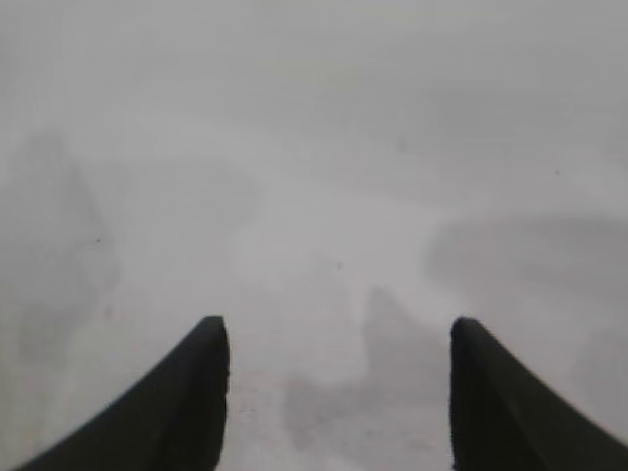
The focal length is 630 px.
Depth-wise, which is further back, the spot at 156,62 or the spot at 571,210?
spot at 156,62
What distance separates the spot at 329,120 from the camera, in inches? No need to be exact. Leave out the unit.
12
The spot at 329,120 from the spot at 571,210, distance, in inches? No need to be exact. Leave out the unit.
5
Which is closer to the camera if you compare the spot at 95,441 and the spot at 425,16?
spot at 95,441
how far away is the spot at 291,314 from the camera in this shot
I need it in inches. No need to be exact. Leave out the unit.
11
If I'm looking through this camera, how far away is the spot at 169,397, in inches? No need to be exact. Leave out the unit.
4
If you stretched a string from the spot at 95,441 straight to the spot at 425,16, how long would it be, in inches? No need to be exact. Leave out the unit.
10
How far is the spot at 156,62 from the spot at 169,397, in inches? No need to be exact. Leave out the unit.
11
